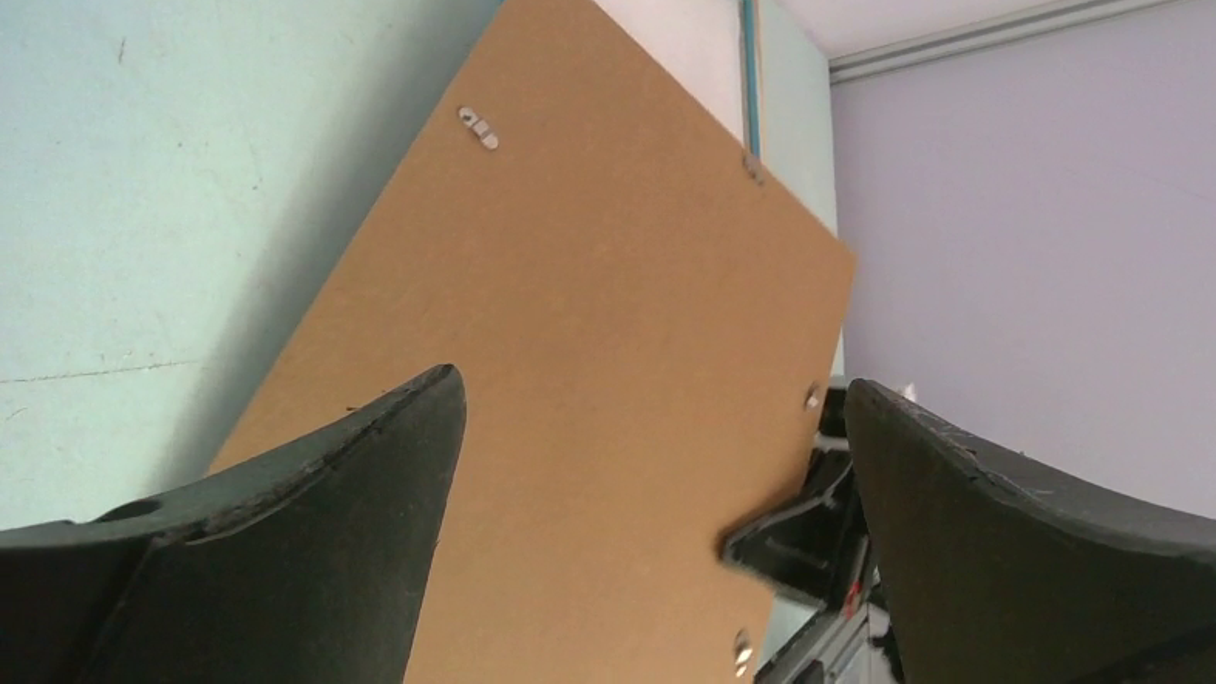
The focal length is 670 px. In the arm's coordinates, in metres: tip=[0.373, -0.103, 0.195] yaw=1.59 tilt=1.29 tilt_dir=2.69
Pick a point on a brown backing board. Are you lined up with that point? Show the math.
Brown backing board: at (580, 260)
Where the gripper would land if it went straight down: (264, 403)
Offset right in the image ≈ 0.130 m
Offset up in the image ≈ 0.075 m
Image right, in the arm's axes = (cos(yaw), sin(yaw)) = (cos(1.59), sin(1.59)) = (-0.019, 1.000)
Image up, in the arm's axes = (-sin(yaw), cos(yaw)) = (-1.000, -0.019)
Move = offset right × image right + offset up × image up = 0.130 × (-0.019, 1.000) + 0.075 × (-1.000, -0.019) = (-0.077, 0.129) m
New position = tip + move = (0.373, -0.103) + (-0.077, 0.129) = (0.296, 0.026) m
Distance to move = √((-0.077)² + 0.129²) = 0.150 m
Lined up (within 0.02 m)? 0.150 ≥ 0.02, so no
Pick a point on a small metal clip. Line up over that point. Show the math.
Small metal clip: at (470, 119)
Where the gripper would land if it went straight down: (264, 403)
Offset right in the image ≈ 0.074 m
Offset up in the image ≈ 0.134 m
Image right, in the arm's axes = (cos(yaw), sin(yaw)) = (cos(1.59), sin(1.59)) = (-0.019, 1.000)
Image up, in the arm's axes = (-sin(yaw), cos(yaw)) = (-1.000, -0.019)
Move = offset right × image right + offset up × image up = 0.074 × (-0.019, 1.000) + 0.134 × (-1.000, -0.019) = (-0.135, 0.071) m
New position = tip + move = (0.373, -0.103) + (-0.135, 0.071) = (0.238, -0.032) m
Distance to move = √((-0.135)² + 0.071²) = 0.153 m
Already lined up (within 0.02 m)? 0.153 ≥ 0.02, so no
